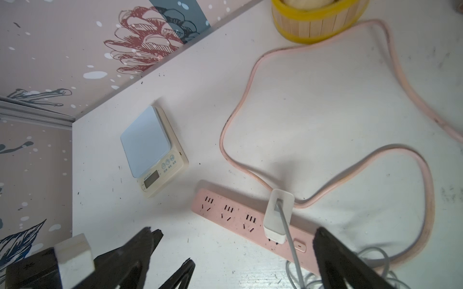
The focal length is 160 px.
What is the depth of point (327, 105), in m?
0.28
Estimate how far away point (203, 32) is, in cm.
43.0
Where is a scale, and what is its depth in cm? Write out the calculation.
Location: (155, 154)
Opposite edges: (136, 119), (168, 183)
Apparent size = sqrt((168 - 136)^2 + (183 - 119)^2) = 72 px
Actual size: about 17.4 cm
Distance = focal length * actual size / apparent size = 160 * 17.4 / 72 = 38.7 cm
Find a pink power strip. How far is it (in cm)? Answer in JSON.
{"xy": [221, 210], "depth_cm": 30.0}
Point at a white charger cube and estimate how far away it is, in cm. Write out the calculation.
Location: (274, 229)
Opposite edges: (265, 213), (290, 218)
Apparent size = sqrt((290 - 265)^2 + (218 - 213)^2) = 25 px
Actual size: about 3.2 cm
Distance = focal length * actual size / apparent size = 160 * 3.2 / 25 = 20.5 cm
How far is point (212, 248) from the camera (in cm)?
32.0
